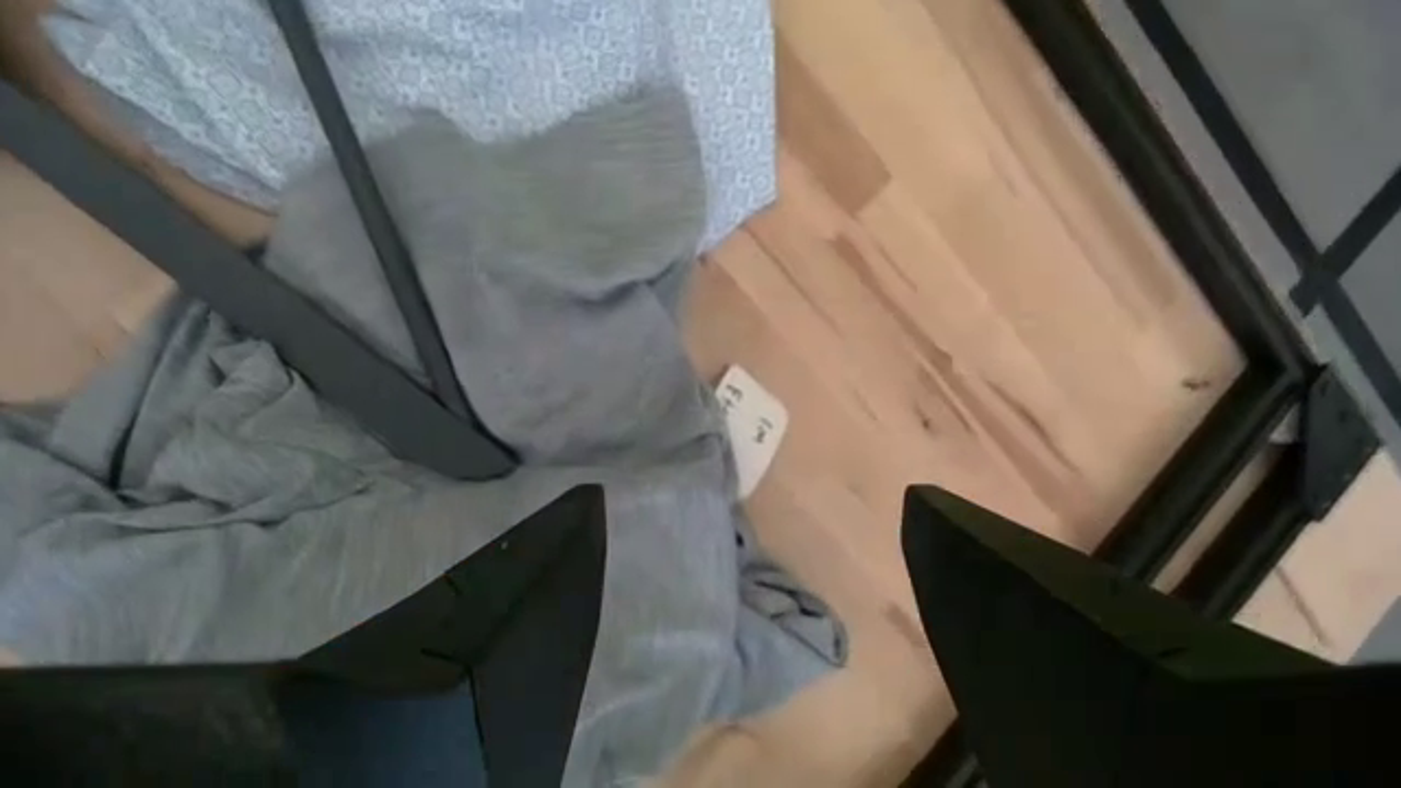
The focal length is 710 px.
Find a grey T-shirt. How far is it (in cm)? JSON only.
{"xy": [438, 546], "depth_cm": 23.0}
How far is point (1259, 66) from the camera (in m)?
1.327
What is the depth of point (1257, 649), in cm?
6.1
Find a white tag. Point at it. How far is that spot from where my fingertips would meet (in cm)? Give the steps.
Where the fingertips would meet: at (761, 513), depth ≈ 10.9 cm
White tag: at (747, 427), depth ≈ 29.9 cm
Forward = object depth − fingertip depth = 29.9 − 10.9 = 19.0 cm
Right of the fingertips ≈ 1.3 cm
Down from the fingertips ≈ -0.4 cm
Straight-line distance = √(forward² + right² + down²) = √(19.0² + 1.3² + (-0.4)²) = 19.0 cm
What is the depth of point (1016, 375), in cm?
34.5
